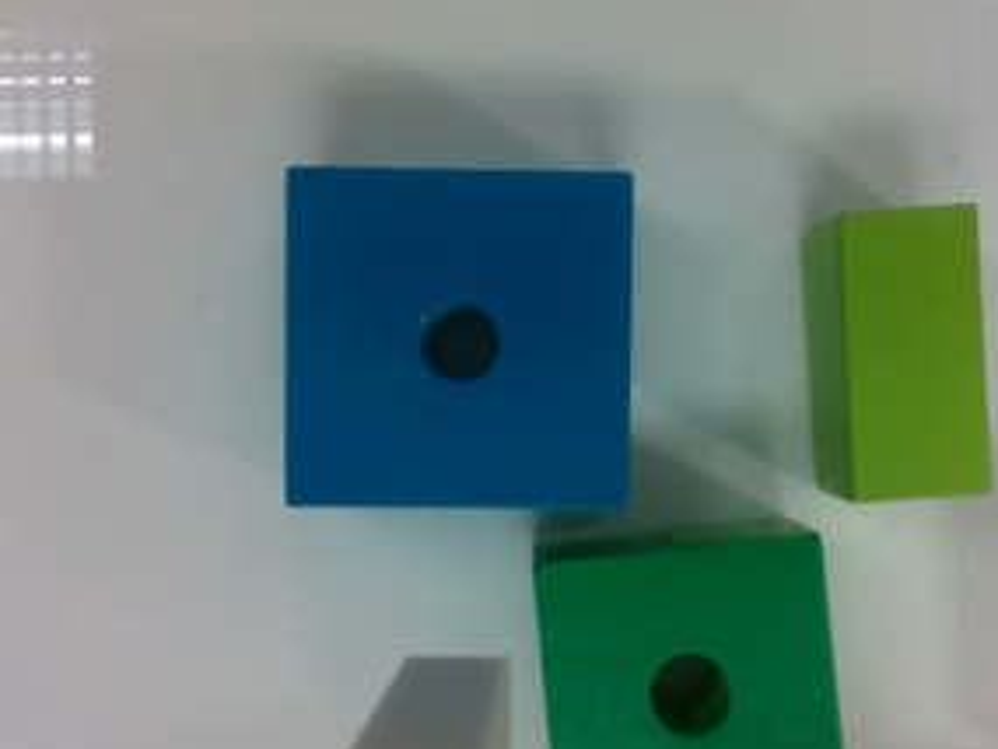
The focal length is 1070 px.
Prompt: So how long's the green block seen at (894, 274)? Use m.
Response: 0.059

Prompt: What width must the gripper clear to close on the green block seen at (894, 274)? Use m.
Response: 0.037

Prompt: With the gripper opened to 0.09 meters, will the blue block seen at (425, 271) fit between the fingers?
Response: Yes.

Prompt: Please report the distance between the lens and the blue block seen at (425, 271). Use m.
Response: 0.217

Prompt: depth of the green block seen at (894, 274)
Use m.
Response: 0.220

